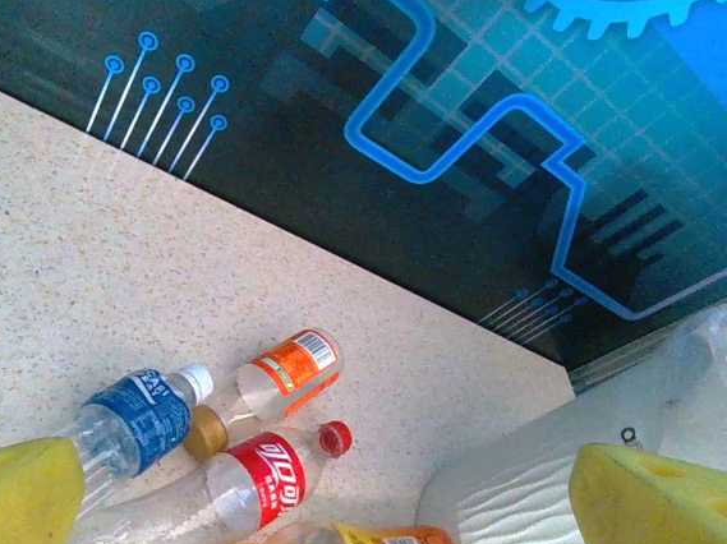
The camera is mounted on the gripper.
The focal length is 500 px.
Which direction, left or right, do you sweep the blue-labelled bottle located at [139, 419] to get it farther from the gripper, as the camera sees it? Left.
In a left-right flipped copy of this picture, which side would the blue-labelled bottle located at [139, 419] be on relative to the red-labelled bottle located at [252, 479], left or right? Right.
Scanning this image left to right, as in English, would you reach the red-labelled bottle located at [252, 479] before or after the centre? Before.
